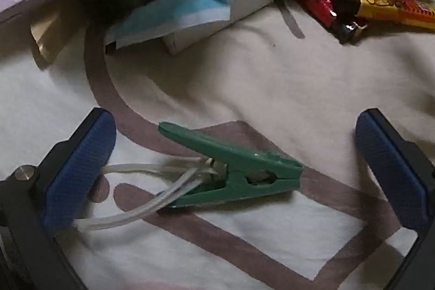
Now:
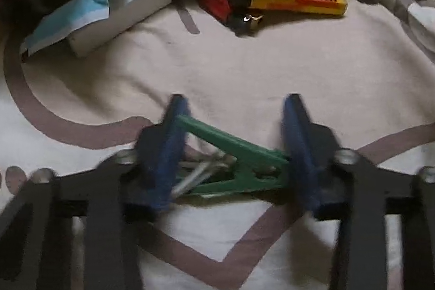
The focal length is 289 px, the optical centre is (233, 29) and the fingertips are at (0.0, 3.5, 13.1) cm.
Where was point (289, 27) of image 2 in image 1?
[389, 38]
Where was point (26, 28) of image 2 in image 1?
[111, 18]
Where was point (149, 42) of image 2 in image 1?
[252, 43]
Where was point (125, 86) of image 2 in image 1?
[225, 89]
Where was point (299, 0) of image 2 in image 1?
[402, 12]
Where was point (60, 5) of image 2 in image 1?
out of view
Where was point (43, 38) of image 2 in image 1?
[137, 31]
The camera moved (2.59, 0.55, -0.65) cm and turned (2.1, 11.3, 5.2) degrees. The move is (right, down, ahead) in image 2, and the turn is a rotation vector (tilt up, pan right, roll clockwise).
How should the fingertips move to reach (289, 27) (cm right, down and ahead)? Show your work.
Same point in image 1: (389, 38)
Lens distortion: too large to triangulate
Estimated depth ~ 16.9 cm
Right of the camera = (x - centre x) * depth / focal length = (289 - 233) * 16.9 / 289 = 3.3 cm
Down from the camera = (y - centre y) * depth / focal length = (27 - 29) * 16.9 / 289 = -0.1 cm
From the fingertips = (right, down, depth) - fingertips = (3.3, -0.1, 16.9) - (0.0, 3.5, 13.1) = (3.3, -3.6, 3.8) cm
Between the fingers? no
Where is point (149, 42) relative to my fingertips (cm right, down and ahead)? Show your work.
Same point in image 1: (252, 43)
Lens distortion: small
With the camera's turn undone = (252, 43) rotated by (-2.1, -11.3, -5.2) degrees = (196, 55)
Disparity in x = 196 - 149 = 47 px
Pixels from centre = 196 - 233 = -37 px
Depth = (focal length * move right - pixels from centre * move ahead) / disparity = (289 * 2.59 - (-37) * (-0.65)) / 47 = (748.51 - 24.05) / 47 = 724.46 / 47 = 15.4 cm
Right of the camera = (x - centre x) * depth / focal length = (149 - 233) * 15.4 / 289 = -4.5 cm
Down from the camera = (y - centre y) * depth / focal length = (42 - 29) * 15.4 / 289 = 0.7 cm
From the fingertips = (right, down, depth) - fingertips = (-4.5, 0.7, 15.4) - (0.0, 3.5, 13.1) = (-4.5, -2.8, 2.3) cm
Between the fingers? no
